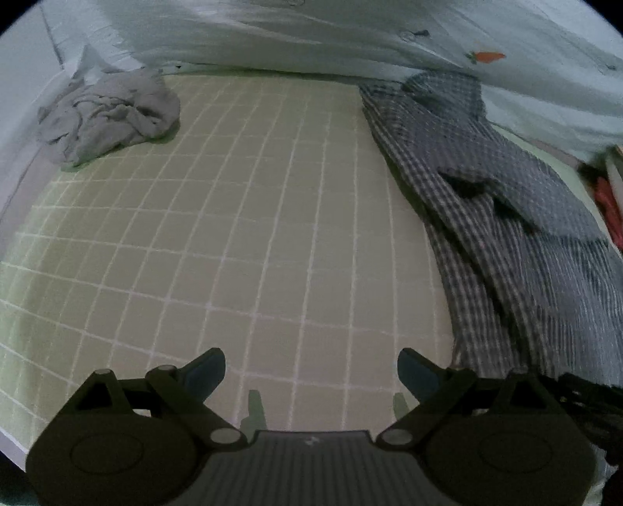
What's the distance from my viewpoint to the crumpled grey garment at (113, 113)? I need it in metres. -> The camera is 0.302 m from the crumpled grey garment at (113, 113).
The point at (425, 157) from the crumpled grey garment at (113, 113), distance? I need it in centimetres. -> Somewhere around 45.4 cm.
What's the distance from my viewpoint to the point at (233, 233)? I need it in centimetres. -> Estimated at 25.5 cm.
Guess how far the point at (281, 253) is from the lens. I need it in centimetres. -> Approximately 25.0 cm.
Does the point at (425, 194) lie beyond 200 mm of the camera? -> yes
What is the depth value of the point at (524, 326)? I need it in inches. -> I'd say 8.4 in.
